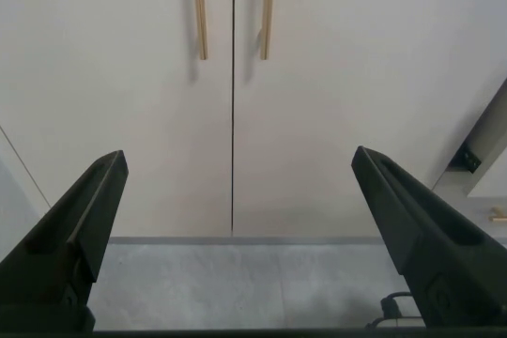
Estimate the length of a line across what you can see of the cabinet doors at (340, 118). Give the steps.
True span ≈ 37.9 cm
Endpoints: (235, 118), (477, 118)
Span in pixels = 477 - 235 = 242 px
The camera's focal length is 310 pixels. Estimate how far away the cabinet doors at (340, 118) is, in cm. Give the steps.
Distance = focal length * true span / span in pixels = 310 * 37.9 / 242 = 48.5 cm
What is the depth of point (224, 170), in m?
0.54
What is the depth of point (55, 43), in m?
0.38
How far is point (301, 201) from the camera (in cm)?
59.9
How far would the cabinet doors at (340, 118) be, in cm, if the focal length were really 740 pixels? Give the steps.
Distance = focal length * true span / span in pixels = 740 * 37.9 / 242 = 115.9 cm
